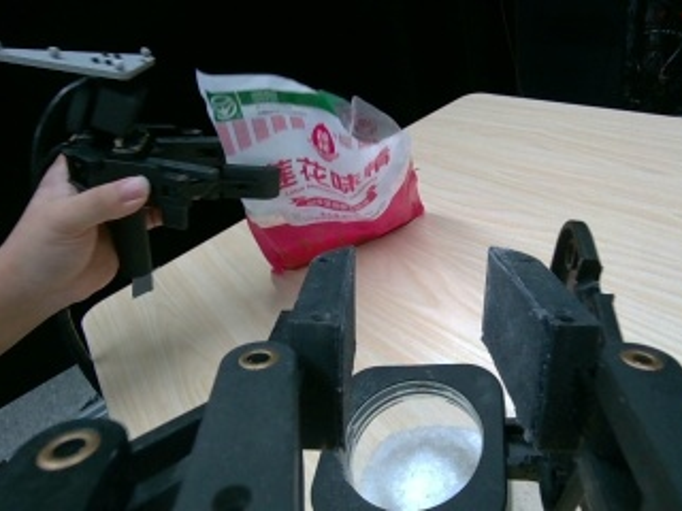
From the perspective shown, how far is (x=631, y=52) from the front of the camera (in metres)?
1.367

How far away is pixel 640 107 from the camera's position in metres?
1.538

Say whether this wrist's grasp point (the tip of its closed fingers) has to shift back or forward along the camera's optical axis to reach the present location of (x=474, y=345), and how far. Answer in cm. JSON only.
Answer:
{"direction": "forward", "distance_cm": 19.8}

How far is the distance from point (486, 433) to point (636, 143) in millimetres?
410

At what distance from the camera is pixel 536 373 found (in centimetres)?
7.4

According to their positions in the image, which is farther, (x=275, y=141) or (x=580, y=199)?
(x=580, y=199)

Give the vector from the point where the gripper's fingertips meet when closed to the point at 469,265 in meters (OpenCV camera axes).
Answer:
(0.089, 0.002, 0.265)

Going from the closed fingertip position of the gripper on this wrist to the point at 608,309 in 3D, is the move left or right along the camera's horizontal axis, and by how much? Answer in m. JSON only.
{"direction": "right", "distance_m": 0.033}

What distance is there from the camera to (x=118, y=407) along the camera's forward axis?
373mm

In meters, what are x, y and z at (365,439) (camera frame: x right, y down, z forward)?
(0.011, 0.081, 0.203)

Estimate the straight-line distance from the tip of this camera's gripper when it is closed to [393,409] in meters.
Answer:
0.117

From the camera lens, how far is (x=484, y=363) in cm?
29.5

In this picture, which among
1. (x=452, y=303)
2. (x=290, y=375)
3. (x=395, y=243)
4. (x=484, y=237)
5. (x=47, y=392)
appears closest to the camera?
(x=290, y=375)

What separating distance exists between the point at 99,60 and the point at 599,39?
1.502 meters

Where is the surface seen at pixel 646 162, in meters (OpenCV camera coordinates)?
(0.290, -0.088, 0.414)

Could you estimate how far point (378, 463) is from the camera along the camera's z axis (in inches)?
7.59

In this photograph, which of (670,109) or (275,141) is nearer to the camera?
(275,141)

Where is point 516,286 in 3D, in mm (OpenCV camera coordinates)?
(32, 6, 83)

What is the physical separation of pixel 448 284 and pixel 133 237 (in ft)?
0.787

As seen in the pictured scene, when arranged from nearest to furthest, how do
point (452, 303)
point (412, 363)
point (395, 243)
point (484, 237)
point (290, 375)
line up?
point (290, 375), point (412, 363), point (452, 303), point (484, 237), point (395, 243)

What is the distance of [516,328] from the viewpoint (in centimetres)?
8.2

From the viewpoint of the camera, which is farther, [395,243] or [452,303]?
[395,243]

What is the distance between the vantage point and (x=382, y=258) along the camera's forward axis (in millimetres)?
420

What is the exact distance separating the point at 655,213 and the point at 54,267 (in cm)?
44.7

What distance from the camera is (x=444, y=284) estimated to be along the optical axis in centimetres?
36.7

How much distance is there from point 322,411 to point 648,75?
1981 millimetres
